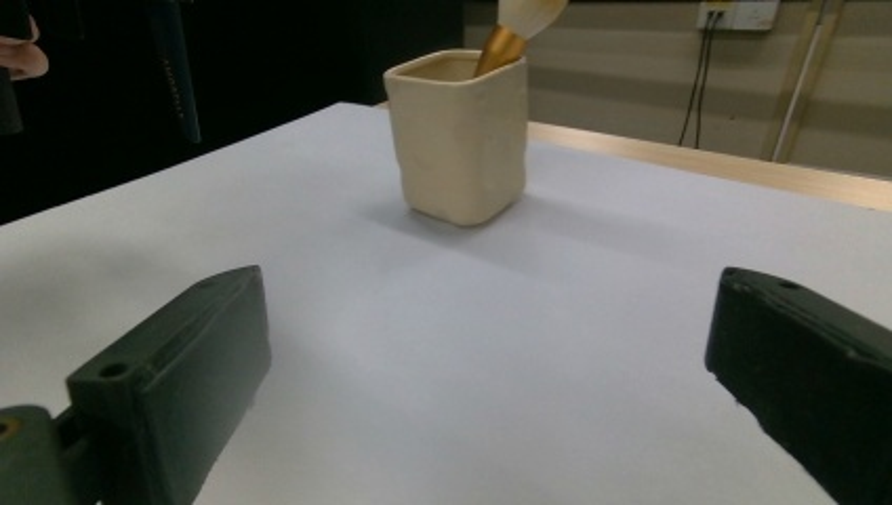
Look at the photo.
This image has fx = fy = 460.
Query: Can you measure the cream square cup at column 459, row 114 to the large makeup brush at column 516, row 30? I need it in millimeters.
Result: 69
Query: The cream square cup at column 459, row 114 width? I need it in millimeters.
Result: 95
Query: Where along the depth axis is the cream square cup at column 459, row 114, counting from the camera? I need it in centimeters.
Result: 28.7
